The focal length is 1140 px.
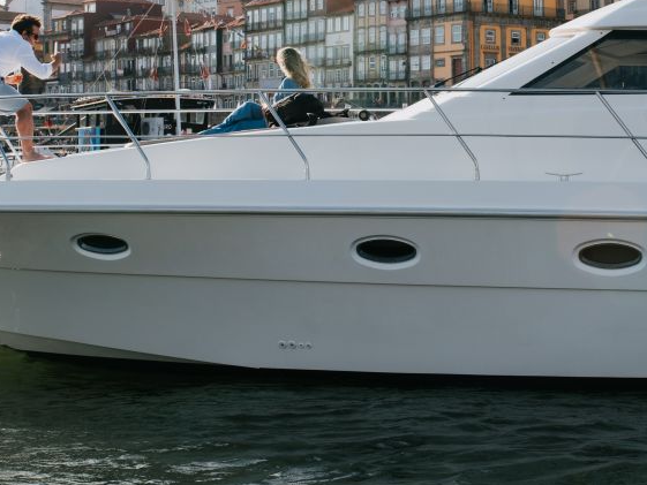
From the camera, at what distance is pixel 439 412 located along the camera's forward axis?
5834 millimetres

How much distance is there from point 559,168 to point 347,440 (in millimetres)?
1780

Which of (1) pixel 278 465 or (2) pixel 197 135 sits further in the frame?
(2) pixel 197 135

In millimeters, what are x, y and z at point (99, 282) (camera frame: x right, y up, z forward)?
(-1166, -203, 6234)

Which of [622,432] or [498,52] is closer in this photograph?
[622,432]

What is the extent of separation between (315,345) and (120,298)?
1.07m

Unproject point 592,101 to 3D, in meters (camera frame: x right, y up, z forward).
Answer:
(1.44, 0.75, 5.94)

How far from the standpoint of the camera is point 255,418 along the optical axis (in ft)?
19.5

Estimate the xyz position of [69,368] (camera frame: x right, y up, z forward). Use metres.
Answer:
(-1.52, -0.75, 7.23)

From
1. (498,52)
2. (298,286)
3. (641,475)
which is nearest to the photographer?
(641,475)

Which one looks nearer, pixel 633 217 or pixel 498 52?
pixel 633 217

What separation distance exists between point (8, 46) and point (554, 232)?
3537mm

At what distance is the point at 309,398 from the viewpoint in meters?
6.16

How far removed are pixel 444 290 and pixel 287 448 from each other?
3.57ft

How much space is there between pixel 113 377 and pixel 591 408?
282 centimetres

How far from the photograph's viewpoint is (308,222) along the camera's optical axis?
18.8 ft

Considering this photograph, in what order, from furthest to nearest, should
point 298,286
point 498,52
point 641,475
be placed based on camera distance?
1. point 498,52
2. point 298,286
3. point 641,475

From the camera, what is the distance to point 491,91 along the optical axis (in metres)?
5.69

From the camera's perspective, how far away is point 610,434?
5.42 meters

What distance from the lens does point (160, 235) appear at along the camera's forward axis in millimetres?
5951

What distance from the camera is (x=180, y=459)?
543 cm

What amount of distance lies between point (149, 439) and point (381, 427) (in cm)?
112

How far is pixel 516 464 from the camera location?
5.12 m
